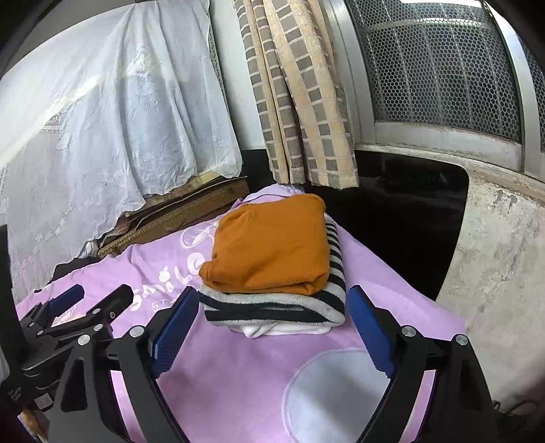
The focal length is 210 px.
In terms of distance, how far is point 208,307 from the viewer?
0.882 ft

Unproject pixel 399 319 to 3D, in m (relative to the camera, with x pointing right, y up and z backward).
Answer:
(0.174, -0.124, -0.236)

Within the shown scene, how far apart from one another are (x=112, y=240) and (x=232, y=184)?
0.577 metres

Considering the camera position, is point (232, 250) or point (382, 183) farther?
point (382, 183)

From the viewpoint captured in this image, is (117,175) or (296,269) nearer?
(296,269)

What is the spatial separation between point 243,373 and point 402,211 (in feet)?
2.049

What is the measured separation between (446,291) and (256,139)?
0.922m

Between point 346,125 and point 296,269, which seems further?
point 346,125

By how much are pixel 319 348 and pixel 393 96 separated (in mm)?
744

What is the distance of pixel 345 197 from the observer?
0.711 meters

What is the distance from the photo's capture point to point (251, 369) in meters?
0.233

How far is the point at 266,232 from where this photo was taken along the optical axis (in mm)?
269

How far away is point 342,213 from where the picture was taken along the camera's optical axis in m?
0.735

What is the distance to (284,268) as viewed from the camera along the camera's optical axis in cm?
21.9

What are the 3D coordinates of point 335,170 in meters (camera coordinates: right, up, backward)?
(0.145, 0.145, -0.473)

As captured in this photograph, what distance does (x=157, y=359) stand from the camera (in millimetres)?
64

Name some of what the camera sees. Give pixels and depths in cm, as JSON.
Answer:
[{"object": "striped black-and-grey folded cloth", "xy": [273, 307], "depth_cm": 23.4}]

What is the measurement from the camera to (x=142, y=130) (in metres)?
0.596
